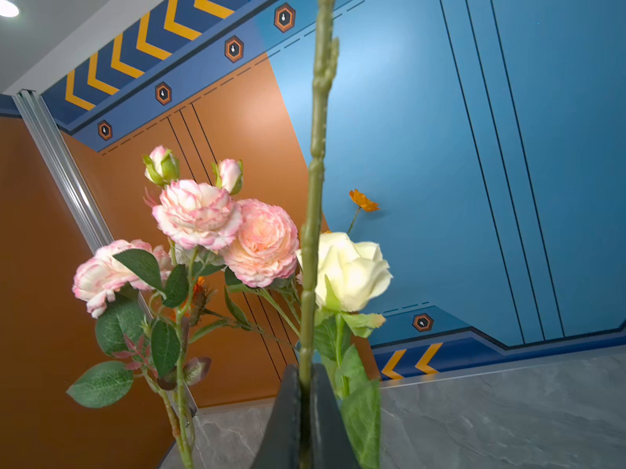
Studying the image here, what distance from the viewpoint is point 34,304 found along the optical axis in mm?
569

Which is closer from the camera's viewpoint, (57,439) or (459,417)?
(459,417)

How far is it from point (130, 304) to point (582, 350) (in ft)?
2.625

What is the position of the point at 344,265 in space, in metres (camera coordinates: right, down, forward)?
(0.023, 0.022, 0.197)

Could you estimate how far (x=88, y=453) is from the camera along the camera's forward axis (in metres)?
0.594

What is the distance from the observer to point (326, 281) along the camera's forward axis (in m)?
0.200

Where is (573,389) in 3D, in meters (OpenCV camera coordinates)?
(0.464, 0.259, 0.492)

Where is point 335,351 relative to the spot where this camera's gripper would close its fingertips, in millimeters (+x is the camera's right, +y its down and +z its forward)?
(22, 41, 120)

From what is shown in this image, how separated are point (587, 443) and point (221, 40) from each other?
91.7cm

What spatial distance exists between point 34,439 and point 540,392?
38.70 inches

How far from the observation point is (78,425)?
1.935 ft

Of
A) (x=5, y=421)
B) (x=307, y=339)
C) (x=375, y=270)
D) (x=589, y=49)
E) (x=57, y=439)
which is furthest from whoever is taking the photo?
(x=57, y=439)

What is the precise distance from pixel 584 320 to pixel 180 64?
99.2 centimetres

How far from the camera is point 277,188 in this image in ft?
1.986

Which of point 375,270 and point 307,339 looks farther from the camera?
point 375,270

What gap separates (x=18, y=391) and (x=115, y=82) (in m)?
0.652

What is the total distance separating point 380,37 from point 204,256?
0.496 metres

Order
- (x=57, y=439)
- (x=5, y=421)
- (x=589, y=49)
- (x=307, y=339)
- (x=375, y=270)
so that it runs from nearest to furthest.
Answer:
(x=307, y=339) → (x=375, y=270) → (x=589, y=49) → (x=5, y=421) → (x=57, y=439)

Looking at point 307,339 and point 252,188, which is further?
point 252,188

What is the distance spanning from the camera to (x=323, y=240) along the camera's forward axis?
0.211m

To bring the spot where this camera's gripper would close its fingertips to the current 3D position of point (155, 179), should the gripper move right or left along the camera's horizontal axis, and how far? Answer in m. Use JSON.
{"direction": "left", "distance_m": 0.135}

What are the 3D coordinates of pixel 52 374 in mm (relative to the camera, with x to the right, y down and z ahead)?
(-575, 288, 569)

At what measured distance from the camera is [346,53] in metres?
0.504

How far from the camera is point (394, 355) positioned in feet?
2.176

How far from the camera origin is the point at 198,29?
0.540 m

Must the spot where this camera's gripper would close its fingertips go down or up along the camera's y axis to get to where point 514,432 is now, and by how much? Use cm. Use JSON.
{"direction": "down", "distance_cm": 26.4}

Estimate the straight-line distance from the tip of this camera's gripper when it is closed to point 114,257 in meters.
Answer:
0.171
